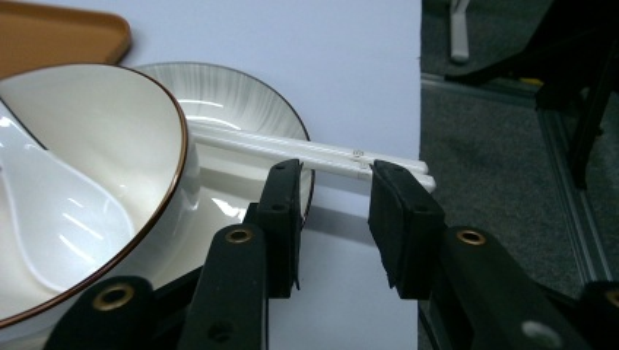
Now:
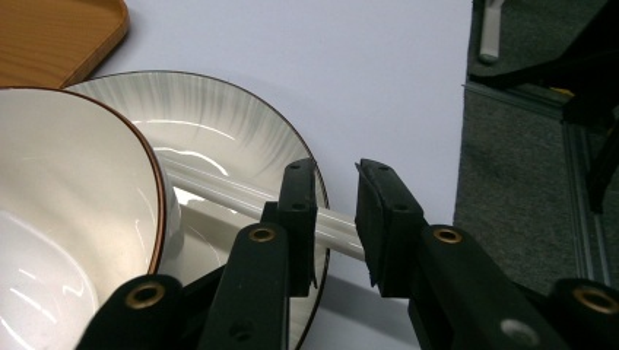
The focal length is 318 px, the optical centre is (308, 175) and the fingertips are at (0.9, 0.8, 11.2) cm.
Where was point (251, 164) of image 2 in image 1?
[248, 127]
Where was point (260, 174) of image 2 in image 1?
[259, 130]
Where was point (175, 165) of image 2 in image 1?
[195, 126]
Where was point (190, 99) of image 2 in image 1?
[190, 83]
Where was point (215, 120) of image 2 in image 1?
[213, 97]
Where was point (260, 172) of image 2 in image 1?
[258, 130]
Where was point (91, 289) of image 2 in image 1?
[127, 217]
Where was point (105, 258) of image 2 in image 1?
[136, 202]
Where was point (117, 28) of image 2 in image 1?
[121, 40]
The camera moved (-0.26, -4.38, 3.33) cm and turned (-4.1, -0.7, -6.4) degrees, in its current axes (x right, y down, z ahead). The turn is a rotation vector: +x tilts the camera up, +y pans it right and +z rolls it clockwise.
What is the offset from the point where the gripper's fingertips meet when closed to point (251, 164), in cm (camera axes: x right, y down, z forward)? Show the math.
In image 1: (248, 127)
Lens distortion: small
Corrected for the turn = (248, 127) rotated by (4.1, 0.7, 6.4) degrees = (258, 97)
Shift in y = 97 − 164 = -67 px
Pixels from centre = 97 − 175 = -78 px
Depth = (focal length × move down − pixels from centre × move ahead) / shift = (318 × (-4.38) − (-78) × 3.33) / (-67) = (-1392.84 − (-259.74)) / (-67) = -1133.1 / (-67) = 16.9 cm
Right of the camera = (x − centre x) × depth / focal length = (251 − 308) × 16.9 / 318 = -3.0 cm
Down from the camera = (y − centre y) × depth / focal length = (164 − 175) × 16.9 / 318 = -0.6 cm
Offset = (right, down, depth) − fingertips = (-3.0, -0.6, 16.9) − (0.9, 0.8, 11.2) = (-3.9, -1.4, 5.7) cm
If I closed now, would that point be between the fingertips? no
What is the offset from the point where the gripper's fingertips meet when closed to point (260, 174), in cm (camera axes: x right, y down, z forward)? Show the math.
In image 1: (259, 130)
Lens distortion: small
Corrected for the turn = (259, 130) rotated by (4.1, 0.7, 6.4) degrees = (269, 102)
Shift in y = 102 − 174 = -72 px
Pixels from centre = 102 − 175 = -73 px
Depth = (focal length × move down − pixels from centre × move ahead) / shift = (318 × (-4.38) − (-73) × 3.33) / (-72) = (-1392.84 − (-243.09)) / (-72) = -1149.75 / (-72) = 16.0 cm
Right of the camera = (x − centre x) × depth / focal length = (260 − 308) × 16.0 / 318 = -2.4 cm
Down from the camera = (y − centre y) × depth / focal length = (174 − 175) × 16.0 / 318 = -0.1 cm
Offset = (right, down, depth) − fingertips = (-2.4, -0.1, 16.0) − (0.9, 0.8, 11.2) = (-3.3, -0.9, 4.8) cm
If I closed now, would that point be between the fingertips? no
